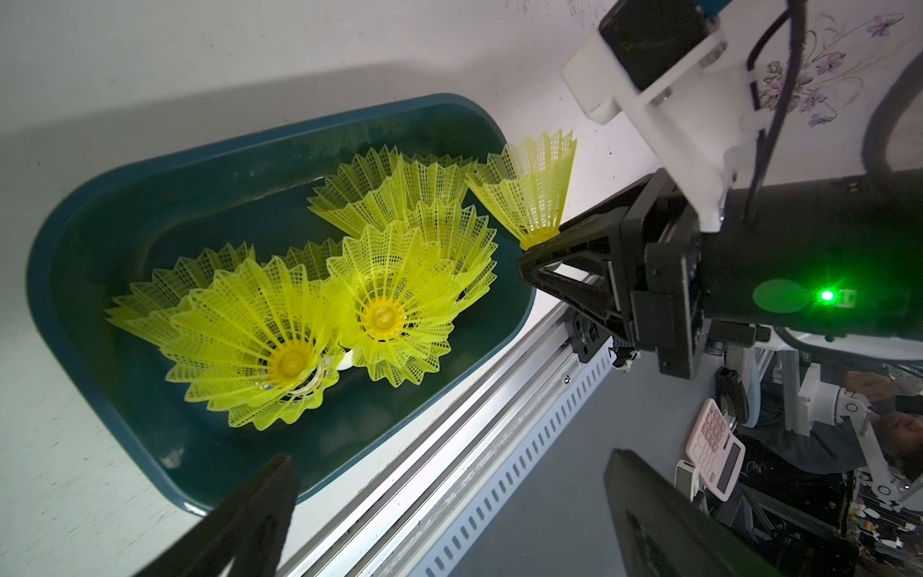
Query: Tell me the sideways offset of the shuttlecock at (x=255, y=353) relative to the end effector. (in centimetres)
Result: Left by 10.1 cm
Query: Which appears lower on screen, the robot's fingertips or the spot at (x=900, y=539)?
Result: The spot at (x=900, y=539)
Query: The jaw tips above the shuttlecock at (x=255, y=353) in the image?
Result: No
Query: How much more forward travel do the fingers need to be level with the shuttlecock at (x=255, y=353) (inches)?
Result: 2.7 in
